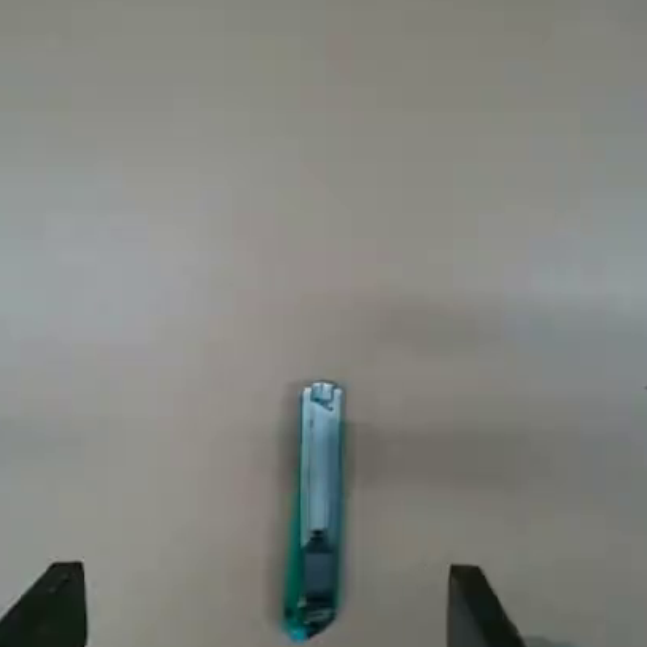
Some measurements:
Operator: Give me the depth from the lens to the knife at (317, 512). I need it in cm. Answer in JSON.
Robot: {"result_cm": 38.6}
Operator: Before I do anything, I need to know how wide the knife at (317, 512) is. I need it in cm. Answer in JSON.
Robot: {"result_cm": 3.3}
